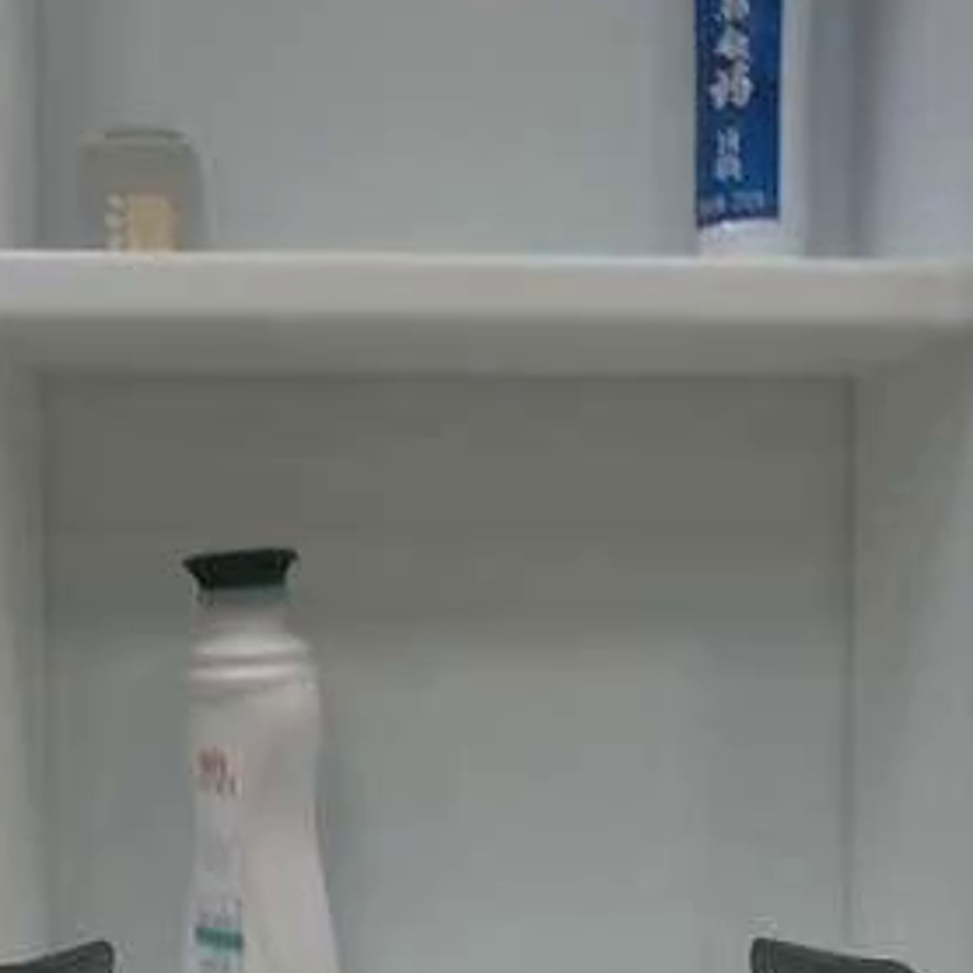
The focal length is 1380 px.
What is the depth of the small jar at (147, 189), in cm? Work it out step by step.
Physical size ≈ 3.4 cm
Opposite edges: (78, 189), (201, 189)
Size in pixels = 201 − 78 = 123 px
Depth = focal length × physical size / size in pixels = 1380 × 3.4 / 123 = 38.1 cm
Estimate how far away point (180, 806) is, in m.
0.444
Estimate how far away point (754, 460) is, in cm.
45.1
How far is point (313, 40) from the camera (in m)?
0.431
